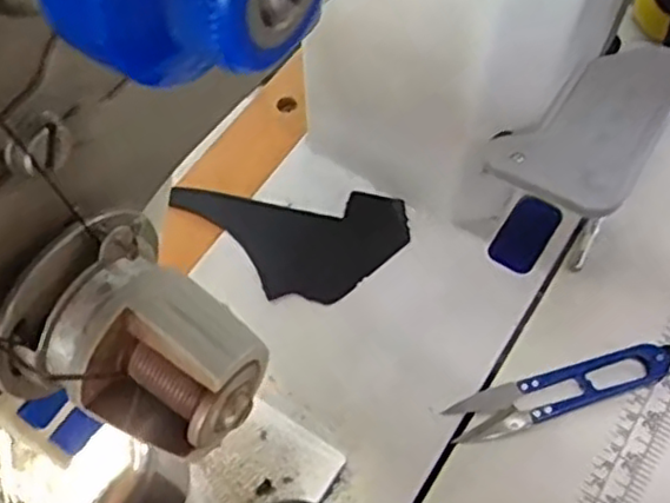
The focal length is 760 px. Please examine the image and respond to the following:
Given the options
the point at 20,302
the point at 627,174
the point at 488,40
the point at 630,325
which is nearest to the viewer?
the point at 20,302

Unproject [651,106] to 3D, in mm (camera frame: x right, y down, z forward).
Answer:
(161, -74, 388)

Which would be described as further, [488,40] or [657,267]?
[657,267]

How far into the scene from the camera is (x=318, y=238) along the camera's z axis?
46.5 cm

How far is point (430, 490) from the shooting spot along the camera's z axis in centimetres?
39.7

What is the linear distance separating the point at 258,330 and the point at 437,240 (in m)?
0.12

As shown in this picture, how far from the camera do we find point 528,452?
15.68 inches

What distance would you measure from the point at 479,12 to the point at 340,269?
7.33 inches

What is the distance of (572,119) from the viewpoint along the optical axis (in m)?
0.39

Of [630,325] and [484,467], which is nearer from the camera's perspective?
[484,467]

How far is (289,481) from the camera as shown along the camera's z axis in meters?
0.39

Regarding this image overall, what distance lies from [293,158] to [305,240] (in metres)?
0.06

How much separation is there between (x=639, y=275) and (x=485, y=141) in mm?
134

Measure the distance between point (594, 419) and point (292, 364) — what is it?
0.538ft

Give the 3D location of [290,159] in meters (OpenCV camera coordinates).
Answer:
(-0.029, -0.060, 0.496)

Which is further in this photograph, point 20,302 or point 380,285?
point 380,285

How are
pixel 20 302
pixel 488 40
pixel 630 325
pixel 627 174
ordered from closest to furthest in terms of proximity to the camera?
pixel 20 302 < pixel 488 40 < pixel 627 174 < pixel 630 325

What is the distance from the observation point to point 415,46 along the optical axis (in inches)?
13.87

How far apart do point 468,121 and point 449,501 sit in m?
0.19

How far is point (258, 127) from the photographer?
0.52m

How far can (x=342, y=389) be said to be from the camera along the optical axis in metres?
0.42

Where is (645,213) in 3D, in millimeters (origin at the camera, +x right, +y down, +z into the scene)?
(193, -23, 473)

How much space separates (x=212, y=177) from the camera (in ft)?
1.62
